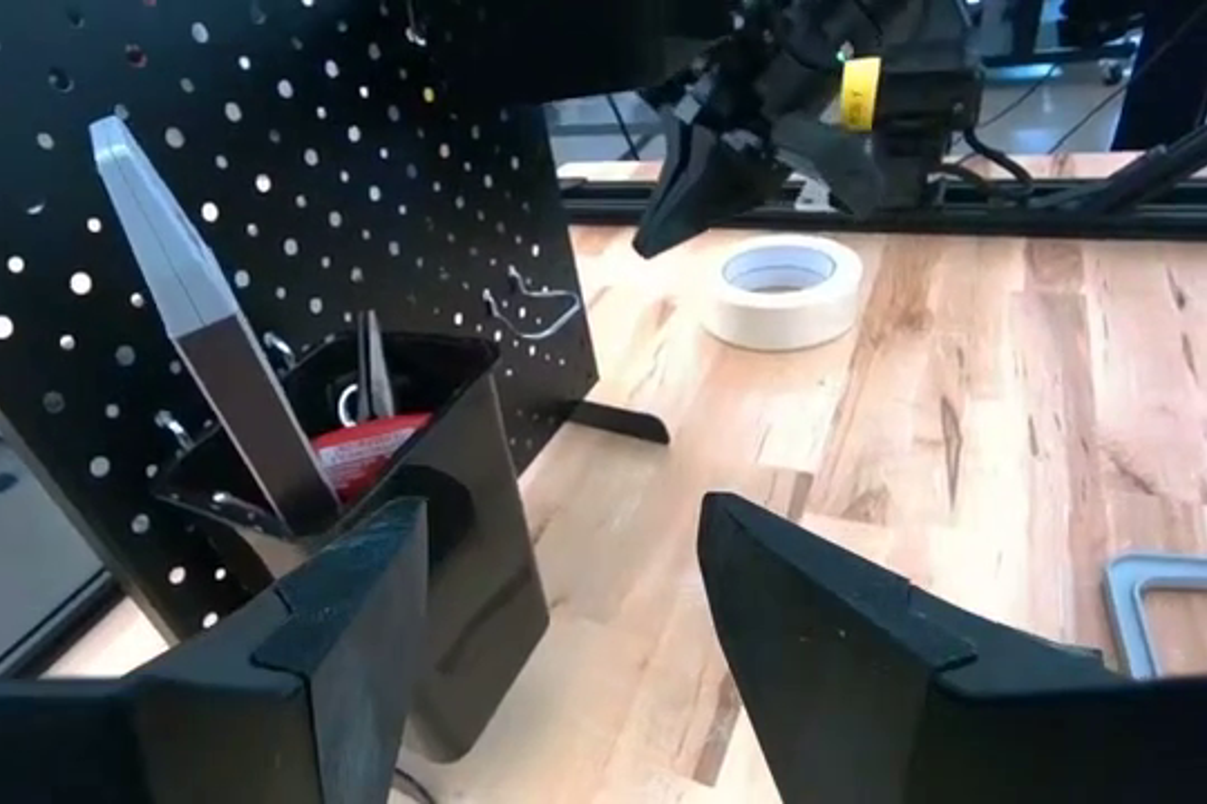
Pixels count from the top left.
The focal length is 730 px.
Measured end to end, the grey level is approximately 11.1cm.
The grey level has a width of 1.6cm.
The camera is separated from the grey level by 15.9cm.
